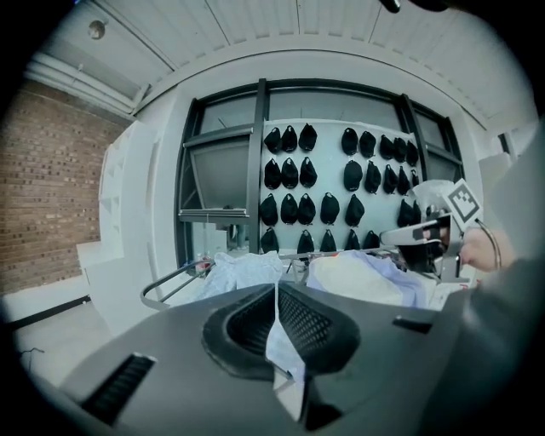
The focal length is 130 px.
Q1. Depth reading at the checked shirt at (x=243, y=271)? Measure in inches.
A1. 20.5

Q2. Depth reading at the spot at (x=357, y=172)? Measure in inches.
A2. 35.0

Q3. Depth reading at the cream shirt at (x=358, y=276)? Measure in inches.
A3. 15.5

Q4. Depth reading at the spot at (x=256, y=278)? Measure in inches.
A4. 18.1

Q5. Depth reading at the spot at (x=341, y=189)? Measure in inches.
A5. 39.9

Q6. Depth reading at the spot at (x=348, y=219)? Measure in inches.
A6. 38.2

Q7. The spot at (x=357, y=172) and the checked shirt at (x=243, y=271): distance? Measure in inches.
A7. 41.9

